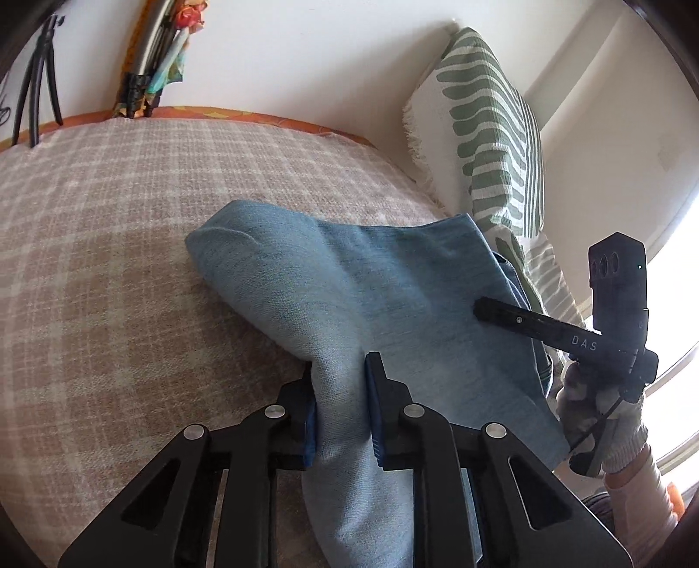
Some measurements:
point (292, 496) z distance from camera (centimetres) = 10.6
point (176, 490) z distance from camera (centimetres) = 4.2
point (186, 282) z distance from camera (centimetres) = 15.5
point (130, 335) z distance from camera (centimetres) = 11.6
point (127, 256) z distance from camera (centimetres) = 14.1
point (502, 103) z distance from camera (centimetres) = 40.3
